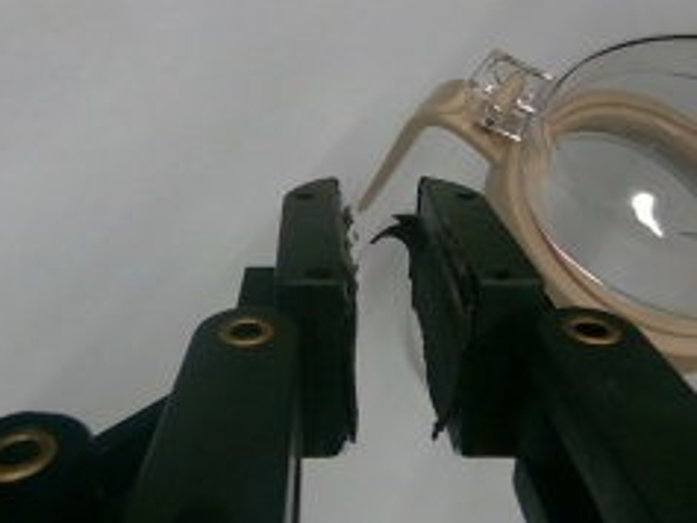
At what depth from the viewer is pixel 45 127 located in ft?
0.800

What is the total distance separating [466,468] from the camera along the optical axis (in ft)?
0.727

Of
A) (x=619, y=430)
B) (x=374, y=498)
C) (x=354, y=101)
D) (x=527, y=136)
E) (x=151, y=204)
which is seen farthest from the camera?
(x=354, y=101)

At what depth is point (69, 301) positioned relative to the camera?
21.5 cm

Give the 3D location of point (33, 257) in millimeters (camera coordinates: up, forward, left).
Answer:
(2, 219, 110)

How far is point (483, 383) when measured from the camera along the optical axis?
0.084m

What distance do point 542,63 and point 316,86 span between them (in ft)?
0.407

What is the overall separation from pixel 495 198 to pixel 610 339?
3.76 inches

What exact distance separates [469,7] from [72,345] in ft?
0.843

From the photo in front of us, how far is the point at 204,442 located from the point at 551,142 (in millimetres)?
139

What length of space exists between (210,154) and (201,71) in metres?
0.044

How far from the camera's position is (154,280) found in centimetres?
22.6

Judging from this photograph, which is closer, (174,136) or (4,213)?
(4,213)

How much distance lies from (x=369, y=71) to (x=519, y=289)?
0.773 feet

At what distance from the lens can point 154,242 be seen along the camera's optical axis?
9.14 inches

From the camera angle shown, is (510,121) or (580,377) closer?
(580,377)

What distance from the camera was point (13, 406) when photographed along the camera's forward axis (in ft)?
0.643

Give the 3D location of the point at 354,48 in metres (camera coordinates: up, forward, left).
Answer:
(0.102, 0.301, -0.003)

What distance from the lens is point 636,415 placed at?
0.211 ft

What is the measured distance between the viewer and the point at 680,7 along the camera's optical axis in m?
0.374

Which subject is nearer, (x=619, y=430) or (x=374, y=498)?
(x=619, y=430)

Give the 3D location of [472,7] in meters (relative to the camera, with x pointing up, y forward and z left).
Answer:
(0.135, 0.335, -0.065)

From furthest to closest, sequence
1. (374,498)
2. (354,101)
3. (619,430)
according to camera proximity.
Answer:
(354,101) > (374,498) > (619,430)
